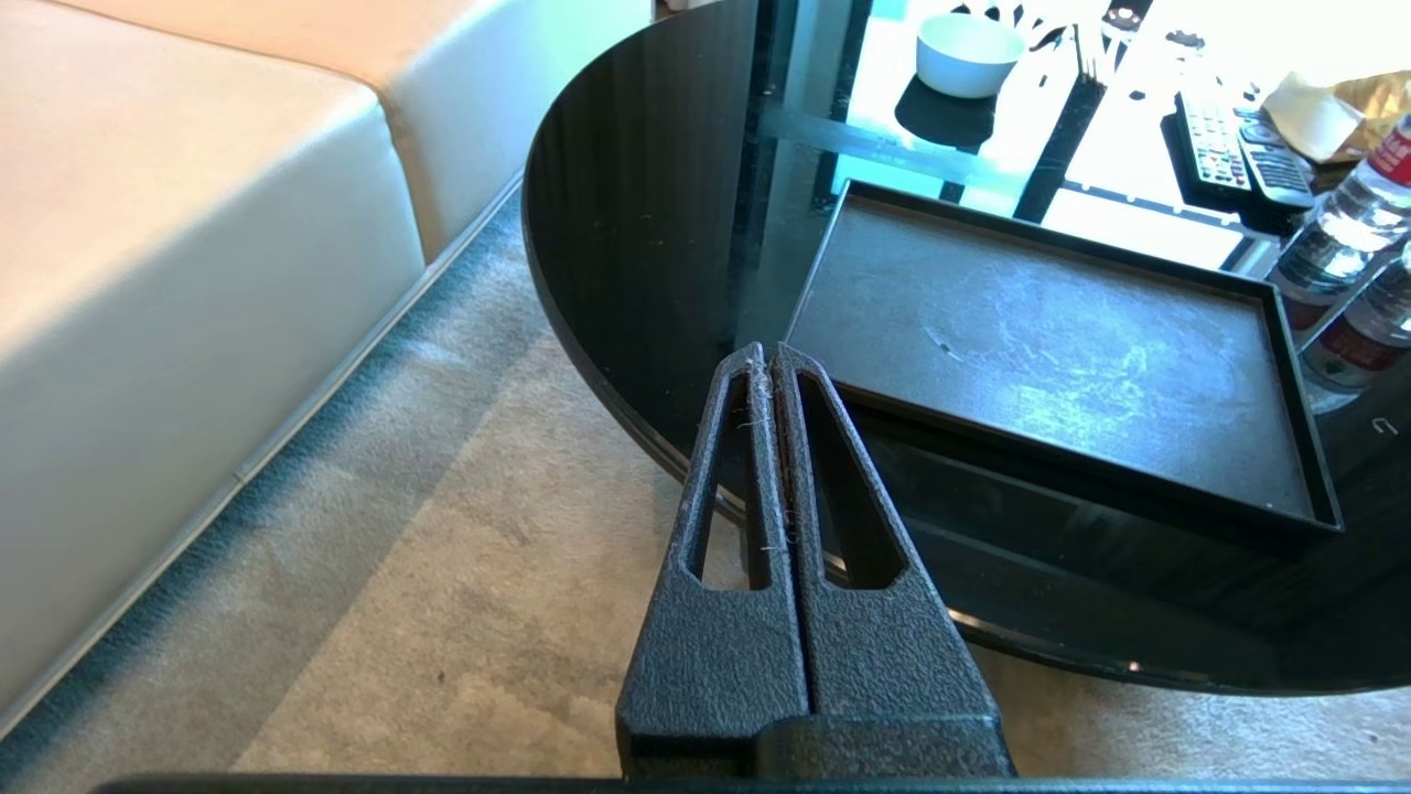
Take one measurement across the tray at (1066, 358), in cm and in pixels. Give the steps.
True size ≈ 35.9 cm
Opposite edges: (804, 291), (1312, 422)
Apparent size = sqrt((1312 - 804)^2 + (422 - 291)^2) = 525 px
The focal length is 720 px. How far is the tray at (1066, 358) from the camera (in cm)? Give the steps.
Distance from the camera = focal length * true size / apparent size = 720 * 35.9 / 525 = 49.2 cm
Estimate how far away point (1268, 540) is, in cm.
44.1
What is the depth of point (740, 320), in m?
0.536
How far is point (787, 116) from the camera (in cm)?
73.8
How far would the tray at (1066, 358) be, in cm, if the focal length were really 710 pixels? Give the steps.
Distance from the camera = focal length * true size / apparent size = 710 * 35.9 / 525 = 48.6 cm
